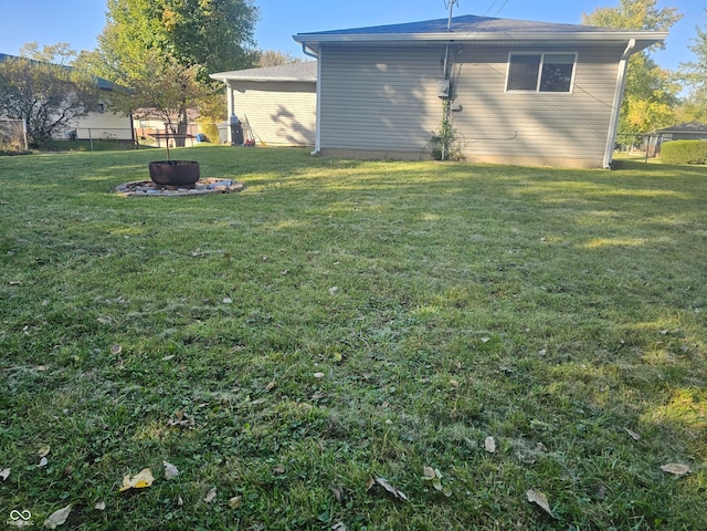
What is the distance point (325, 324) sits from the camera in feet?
8.37

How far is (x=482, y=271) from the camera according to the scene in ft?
11.5

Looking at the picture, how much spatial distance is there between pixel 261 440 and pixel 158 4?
2661cm

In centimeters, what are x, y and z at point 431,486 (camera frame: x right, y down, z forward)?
(26, 74, 144)

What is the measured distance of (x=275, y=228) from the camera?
457cm

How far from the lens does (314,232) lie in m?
4.44

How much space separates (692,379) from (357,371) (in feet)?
5.39

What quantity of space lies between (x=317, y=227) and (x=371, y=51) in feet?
27.3

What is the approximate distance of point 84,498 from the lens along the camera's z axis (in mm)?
1348

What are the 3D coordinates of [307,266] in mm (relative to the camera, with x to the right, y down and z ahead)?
(-372, 4, 3488)

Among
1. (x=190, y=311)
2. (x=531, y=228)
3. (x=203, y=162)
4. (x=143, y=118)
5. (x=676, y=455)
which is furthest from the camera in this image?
(x=143, y=118)

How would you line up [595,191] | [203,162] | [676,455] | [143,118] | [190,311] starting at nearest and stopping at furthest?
[676,455] → [190,311] → [595,191] → [203,162] → [143,118]

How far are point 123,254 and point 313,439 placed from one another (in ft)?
8.89

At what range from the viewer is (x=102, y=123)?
72.1ft

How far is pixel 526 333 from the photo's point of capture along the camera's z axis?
98.0 inches

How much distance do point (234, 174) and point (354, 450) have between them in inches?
295

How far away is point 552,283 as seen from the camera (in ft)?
10.8

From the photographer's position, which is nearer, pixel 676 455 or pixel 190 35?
pixel 676 455

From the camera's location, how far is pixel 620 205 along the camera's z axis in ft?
20.9

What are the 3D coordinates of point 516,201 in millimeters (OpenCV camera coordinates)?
(2436, -950, 6434)

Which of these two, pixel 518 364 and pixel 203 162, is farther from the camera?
pixel 203 162

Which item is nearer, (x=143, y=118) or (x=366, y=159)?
(x=366, y=159)

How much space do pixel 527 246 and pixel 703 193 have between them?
5.93 meters
